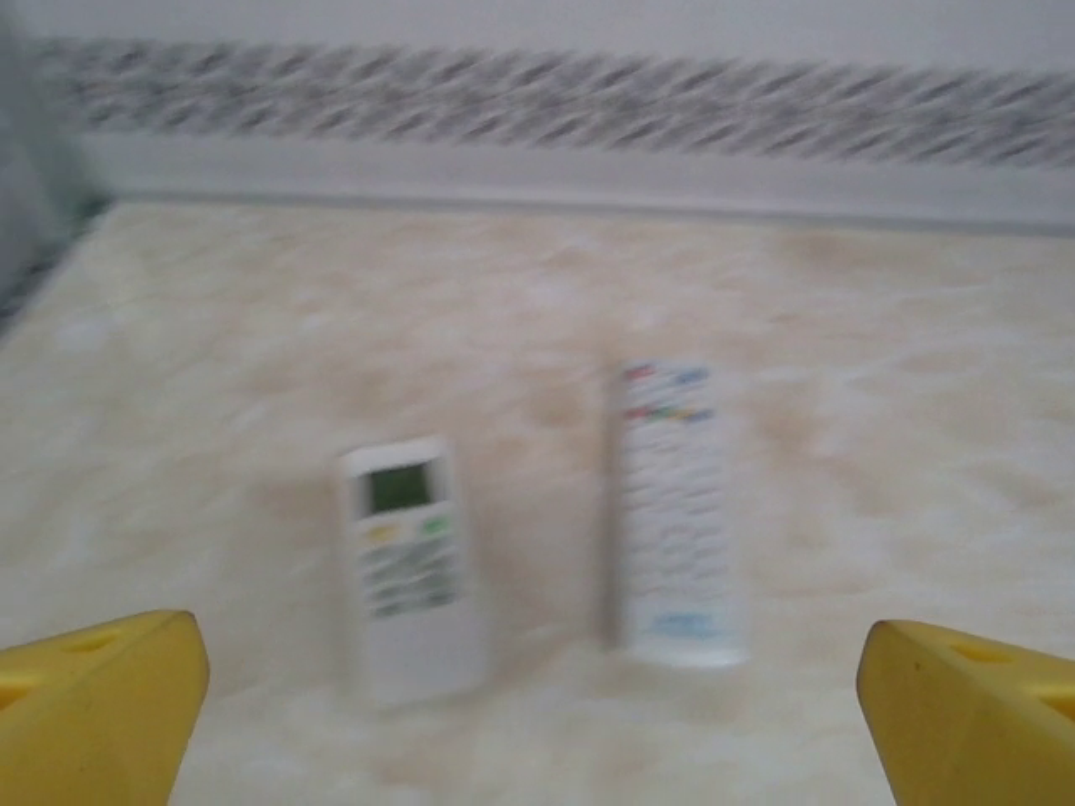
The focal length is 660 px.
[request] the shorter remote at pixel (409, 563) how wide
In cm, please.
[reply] 5.7
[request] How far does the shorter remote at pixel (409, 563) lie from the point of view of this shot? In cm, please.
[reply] 30.3
